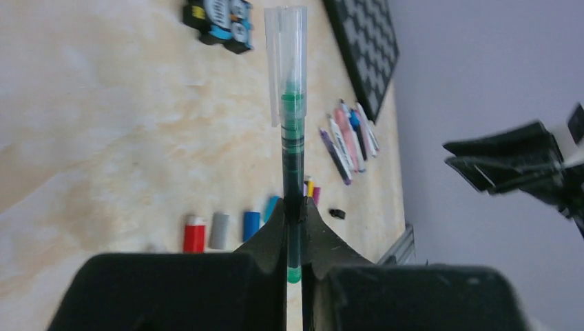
What distance is pixel 532,51 from the camera at (meters)? Return JSON.
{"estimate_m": 0.676}

Is the thin green pen at 293,152 less than 0.25 m away from where the picture was taken? Return JSON.
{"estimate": true}

Estimate depth: pixel 286,122. (Unit: meters) Return JSON.
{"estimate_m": 0.120}

Find the distance between pixel 313,69 and the camera. (Unit: meters) Return JSON.
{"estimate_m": 0.431}

Range to pixel 237,107 (meters)? Return JSON.
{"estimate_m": 0.298}

From this vantage point, how far off is pixel 111,227 (meters)? Return JSON.
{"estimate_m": 0.193}

i need the depth for pixel 452,67
(Unit: meters) Return JSON.
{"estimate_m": 0.766}

